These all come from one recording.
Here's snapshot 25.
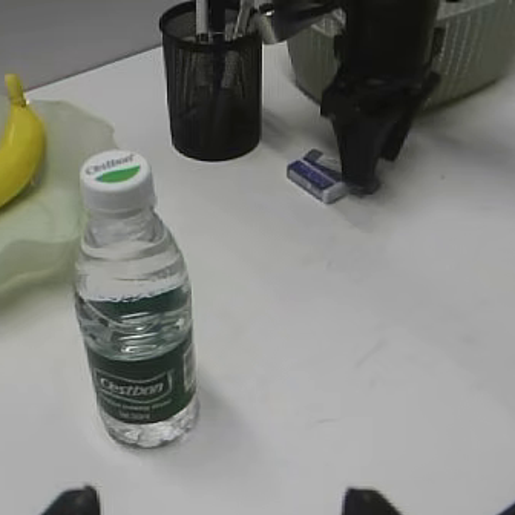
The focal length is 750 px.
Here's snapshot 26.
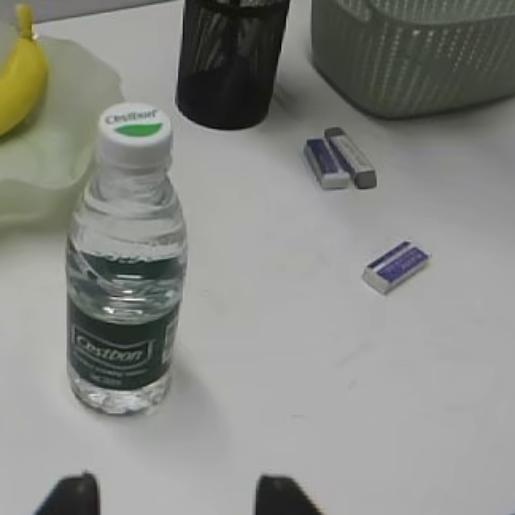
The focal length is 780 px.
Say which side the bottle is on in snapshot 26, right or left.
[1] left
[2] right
1
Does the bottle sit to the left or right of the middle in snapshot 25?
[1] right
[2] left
2
